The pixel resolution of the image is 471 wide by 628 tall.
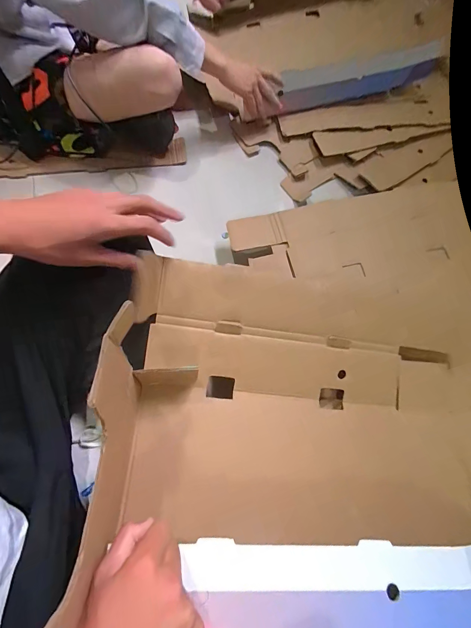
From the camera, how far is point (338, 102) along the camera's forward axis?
32.03 inches

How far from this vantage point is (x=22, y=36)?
613 mm

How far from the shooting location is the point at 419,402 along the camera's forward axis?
0.496 metres

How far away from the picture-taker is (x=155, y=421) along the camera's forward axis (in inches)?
16.68

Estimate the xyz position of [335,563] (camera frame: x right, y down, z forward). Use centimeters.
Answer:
(10.4, 26.1, 32.9)

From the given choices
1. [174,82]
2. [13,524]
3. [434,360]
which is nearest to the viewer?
[13,524]

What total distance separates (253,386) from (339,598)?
0.248m

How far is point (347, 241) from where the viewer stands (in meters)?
0.634

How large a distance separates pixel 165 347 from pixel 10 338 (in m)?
0.195

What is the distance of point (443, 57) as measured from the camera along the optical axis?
0.798 m

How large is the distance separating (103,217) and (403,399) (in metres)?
0.499

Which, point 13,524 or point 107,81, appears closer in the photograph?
point 13,524

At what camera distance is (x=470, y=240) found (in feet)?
2.129

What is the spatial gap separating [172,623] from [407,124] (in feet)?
3.511

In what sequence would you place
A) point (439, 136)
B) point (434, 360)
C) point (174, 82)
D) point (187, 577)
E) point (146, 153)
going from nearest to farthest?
point (187, 577)
point (434, 360)
point (174, 82)
point (146, 153)
point (439, 136)

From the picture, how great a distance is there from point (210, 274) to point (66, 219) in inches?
7.50

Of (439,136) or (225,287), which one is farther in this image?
(439,136)

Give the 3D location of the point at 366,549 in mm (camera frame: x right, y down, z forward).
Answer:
(140, 253, 338)

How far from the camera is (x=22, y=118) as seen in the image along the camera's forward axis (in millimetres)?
688

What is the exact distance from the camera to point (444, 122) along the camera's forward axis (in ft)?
2.752

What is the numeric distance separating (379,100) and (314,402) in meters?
0.807

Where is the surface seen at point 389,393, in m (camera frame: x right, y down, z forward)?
(0.246, 0.126, 0.502)

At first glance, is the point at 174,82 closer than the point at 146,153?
Yes
